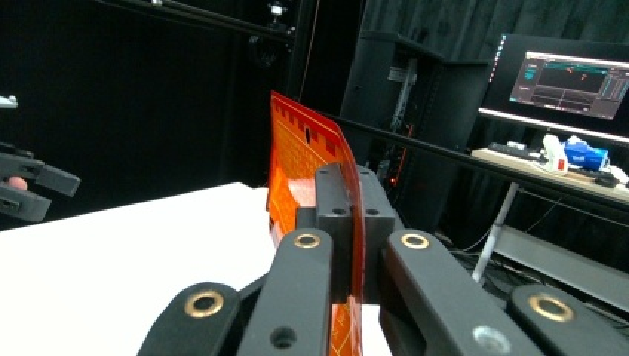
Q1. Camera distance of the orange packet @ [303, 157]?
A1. The orange packet @ [303, 157] lies at roughly 0.18 m from the camera.

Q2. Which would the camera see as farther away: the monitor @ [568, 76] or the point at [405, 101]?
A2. Depth comparison of the monitor @ [568, 76] and the point at [405, 101]: the farther is the point at [405, 101].

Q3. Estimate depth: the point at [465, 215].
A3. The camera's distance to the point at [465, 215] comes out to 2.06 m.

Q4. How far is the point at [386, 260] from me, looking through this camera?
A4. The distance from the camera to the point at [386, 260] is 0.08 m.

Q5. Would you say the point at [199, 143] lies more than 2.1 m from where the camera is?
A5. no

